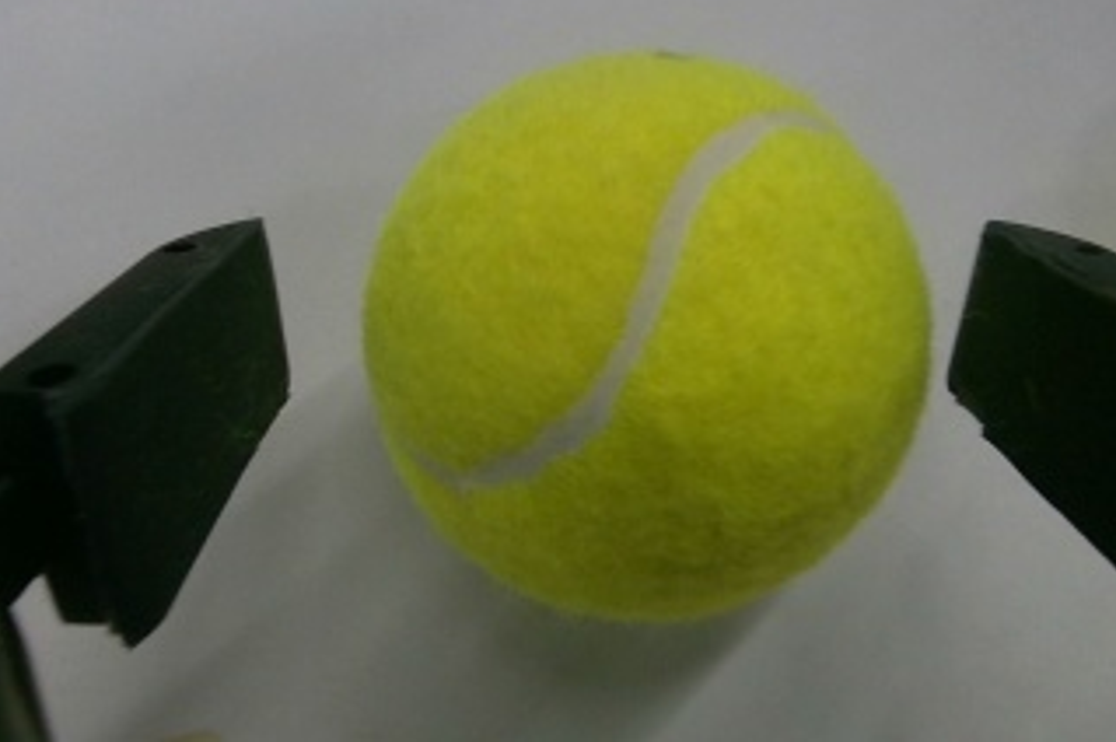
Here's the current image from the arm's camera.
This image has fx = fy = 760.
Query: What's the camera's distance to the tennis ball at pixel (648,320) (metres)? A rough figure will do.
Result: 0.06 metres
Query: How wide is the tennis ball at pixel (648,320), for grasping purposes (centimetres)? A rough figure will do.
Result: 6 centimetres
